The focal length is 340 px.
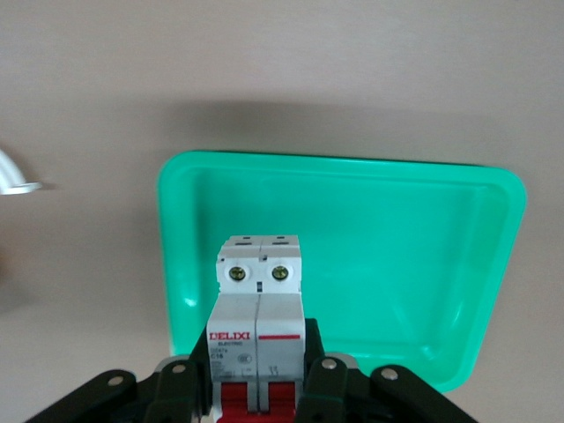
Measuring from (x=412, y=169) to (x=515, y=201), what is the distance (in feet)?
0.321

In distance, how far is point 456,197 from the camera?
1.088 feet

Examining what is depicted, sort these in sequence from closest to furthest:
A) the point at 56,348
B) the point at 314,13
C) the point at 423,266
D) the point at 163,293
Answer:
the point at 314,13, the point at 423,266, the point at 163,293, the point at 56,348

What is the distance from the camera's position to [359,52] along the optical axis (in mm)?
290

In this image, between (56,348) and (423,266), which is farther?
(56,348)

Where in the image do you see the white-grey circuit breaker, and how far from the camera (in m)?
(260, 304), 0.141 m

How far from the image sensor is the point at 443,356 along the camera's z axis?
0.393 m

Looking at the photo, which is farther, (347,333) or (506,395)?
(506,395)

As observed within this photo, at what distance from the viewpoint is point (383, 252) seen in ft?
1.167

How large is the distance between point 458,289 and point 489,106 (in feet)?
0.622

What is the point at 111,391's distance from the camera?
102 millimetres

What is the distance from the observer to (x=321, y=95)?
0.303 m

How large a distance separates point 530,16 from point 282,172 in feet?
0.794

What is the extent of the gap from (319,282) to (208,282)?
12.2cm

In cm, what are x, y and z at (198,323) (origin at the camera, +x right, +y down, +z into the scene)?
(-9.5, 12.4, 37.9)

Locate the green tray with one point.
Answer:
(396,264)

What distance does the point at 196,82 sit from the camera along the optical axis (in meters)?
0.302

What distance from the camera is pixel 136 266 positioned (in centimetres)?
37.3

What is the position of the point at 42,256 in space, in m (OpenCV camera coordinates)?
(-0.265, 0.048, 0.371)
